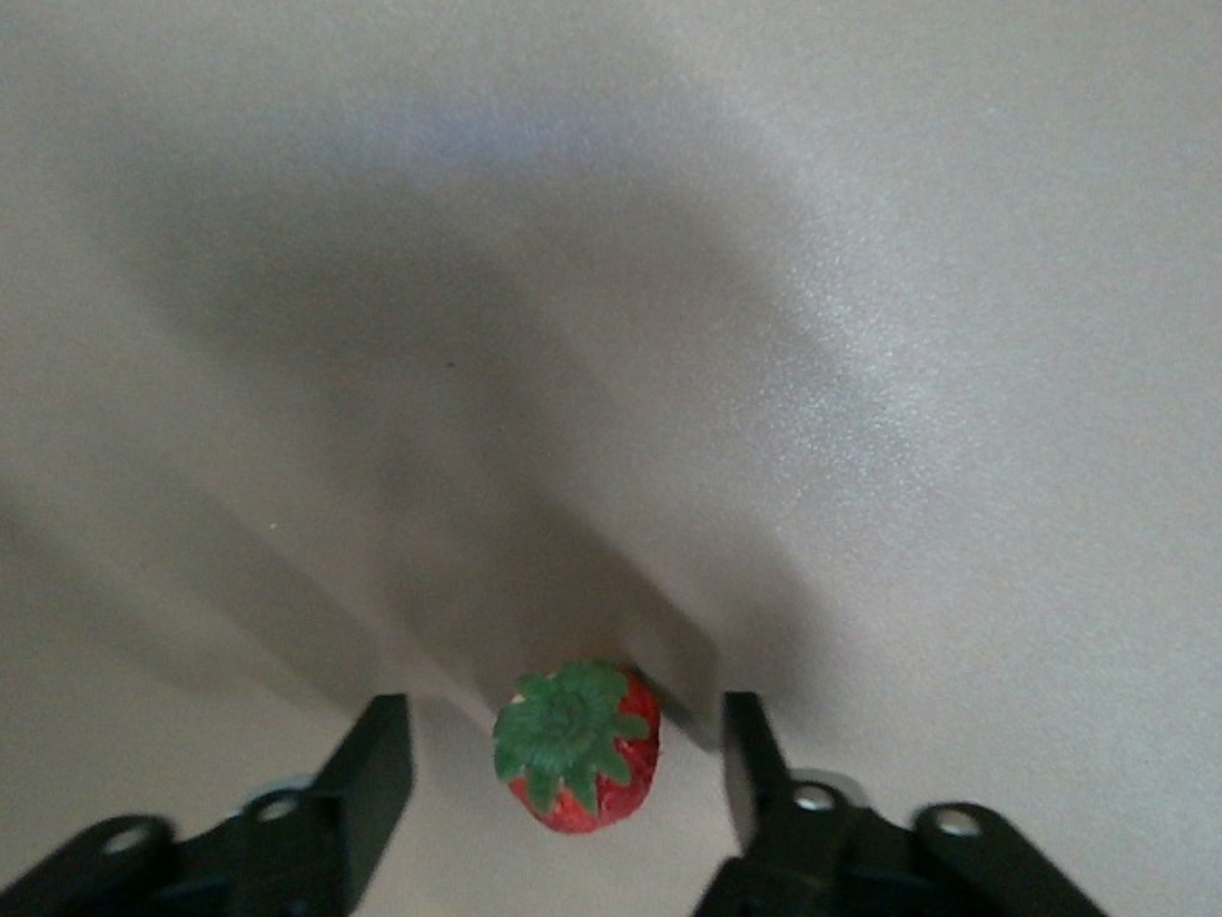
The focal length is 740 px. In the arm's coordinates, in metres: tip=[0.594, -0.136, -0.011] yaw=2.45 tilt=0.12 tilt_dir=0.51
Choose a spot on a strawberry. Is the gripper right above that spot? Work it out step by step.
Strawberry: at (575, 736)
Spot straight below the gripper: (567, 730)
Error right in the picture ≈ 0.004 m
Error up in the picture ≈ 0.017 m
Picture right, in the arm's axes = (cos(yaw), sin(yaw)) = (cos(2.45), sin(2.45)) = (-0.770, 0.638)
Picture up, in the arm's axes = (-sin(yaw), cos(yaw)) = (-0.638, -0.770)
Move = error right × picture right + error up × picture up = 0.004 × (-0.770, 0.638) + 0.017 × (-0.638, -0.770) = (-0.014, -0.011) m
Target = tip + move = (0.594, -0.136) + (-0.014, -0.011) = (0.580, -0.147) m
Distance to move = √((-0.014)² + (-0.011)²) = 0.018 m
Lined up (within 0.02 m)? 0.018 < 0.02, so yes
